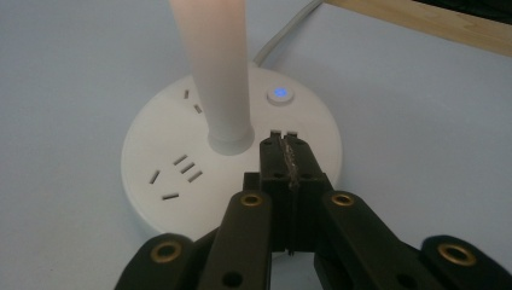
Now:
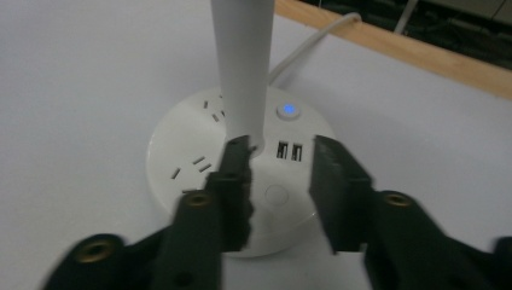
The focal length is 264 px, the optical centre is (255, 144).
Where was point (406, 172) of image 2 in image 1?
[417, 153]
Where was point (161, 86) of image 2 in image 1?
[141, 76]
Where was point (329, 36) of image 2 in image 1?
[324, 6]
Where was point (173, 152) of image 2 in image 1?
[151, 153]
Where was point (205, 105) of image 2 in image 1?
[186, 95]
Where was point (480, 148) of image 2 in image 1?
[500, 120]
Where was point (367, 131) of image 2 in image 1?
[371, 109]
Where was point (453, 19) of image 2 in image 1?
out of view
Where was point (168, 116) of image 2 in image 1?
[144, 111]
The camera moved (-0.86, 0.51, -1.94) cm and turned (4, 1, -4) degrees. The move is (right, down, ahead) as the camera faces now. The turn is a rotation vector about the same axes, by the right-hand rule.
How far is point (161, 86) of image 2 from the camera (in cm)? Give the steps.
Match in image 1: (141, 76)
Lens distortion: small
Corrected for the turn = (141, 76) rotated by (-4, -1, 4) degrees = (142, 87)
Shift in x = 142 - 161 = -19 px
Pixels from centre = 142 - 255 = -113 px
Depth = (focal length · move right - pixels from centre · move ahead) / shift = (264 · (-0.86) - (-113) · (-1.94)) / (-19) = (-227.04 - 219.22) / (-19) = -446.26 / (-19) = 23.5 cm
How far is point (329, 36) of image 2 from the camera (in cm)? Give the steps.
Match in image 1: (324, 6)
Lens distortion: small
Corrected for the turn = (324, 6) rotated by (-4, -1, 4) degrees = (325, 34)
Shift in x = 325 - 329 = -4 px, too small to triangulate
Depth by eye ≈ 30.0 cm
